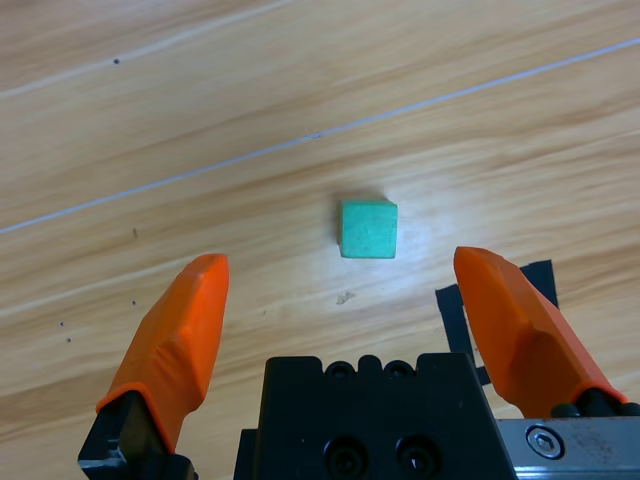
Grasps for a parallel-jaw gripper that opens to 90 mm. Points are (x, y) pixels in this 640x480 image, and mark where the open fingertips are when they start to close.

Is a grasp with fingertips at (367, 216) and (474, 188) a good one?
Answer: No

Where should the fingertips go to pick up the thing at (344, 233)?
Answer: [[325, 223], [402, 224]]

